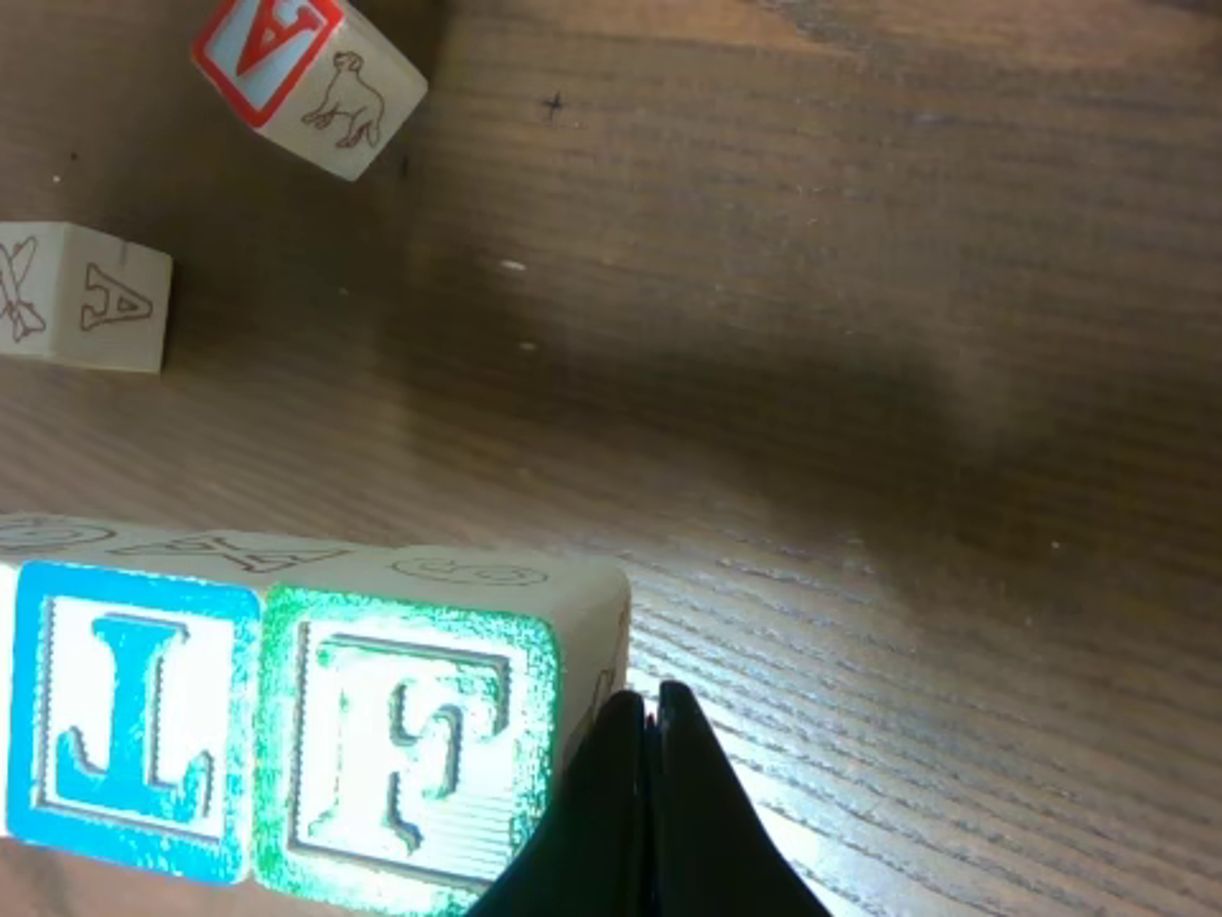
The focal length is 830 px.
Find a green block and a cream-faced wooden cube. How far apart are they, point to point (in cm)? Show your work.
Green block: pixel (411, 686), depth ≈ 7.4 cm
Cream-faced wooden cube: pixel (70, 284), depth ≈ 18.2 cm
Gap in the image plane ≈ 12.0 cm
Depth gap = 18.2 − 7.4 = 10.8 cm
Distance = √(gap in the image plane² + depth gap²) = √(12.0² + 10.8²) = 16.1 cm
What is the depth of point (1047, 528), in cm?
13.8
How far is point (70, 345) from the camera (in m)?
0.18
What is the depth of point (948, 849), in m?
0.14
